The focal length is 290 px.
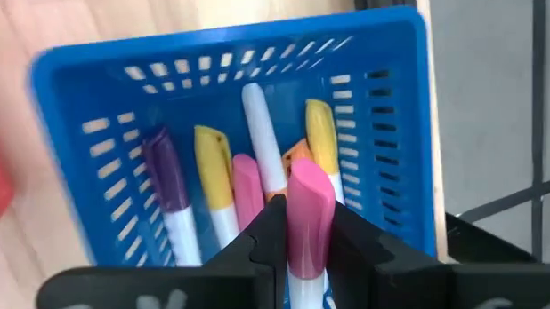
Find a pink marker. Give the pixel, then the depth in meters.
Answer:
[309,207], 0.079 meters

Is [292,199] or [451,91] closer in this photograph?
[292,199]

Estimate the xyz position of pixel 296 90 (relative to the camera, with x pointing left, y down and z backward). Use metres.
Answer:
(-0.010, -0.031, -0.139)

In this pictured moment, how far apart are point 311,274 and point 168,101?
0.298ft

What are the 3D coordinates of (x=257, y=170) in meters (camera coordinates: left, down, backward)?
(0.008, 0.007, -0.135)

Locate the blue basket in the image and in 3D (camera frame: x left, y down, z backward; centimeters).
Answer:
[394, 127], at (-4.5, -1.0, -10.9)

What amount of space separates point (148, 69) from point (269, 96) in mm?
63

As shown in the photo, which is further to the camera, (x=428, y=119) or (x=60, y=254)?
(x=60, y=254)

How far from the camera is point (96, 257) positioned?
7.8 cm

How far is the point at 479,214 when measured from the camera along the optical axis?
135.3cm

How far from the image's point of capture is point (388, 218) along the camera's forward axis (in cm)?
12.3

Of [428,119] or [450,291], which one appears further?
[428,119]

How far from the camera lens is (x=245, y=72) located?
0.363 ft

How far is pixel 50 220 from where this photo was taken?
12.4cm

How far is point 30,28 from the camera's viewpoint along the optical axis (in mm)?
109

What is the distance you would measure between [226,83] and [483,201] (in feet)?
5.28

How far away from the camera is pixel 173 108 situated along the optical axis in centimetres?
12.6

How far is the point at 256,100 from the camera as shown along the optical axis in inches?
5.08

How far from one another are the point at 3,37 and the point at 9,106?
2.5 cm
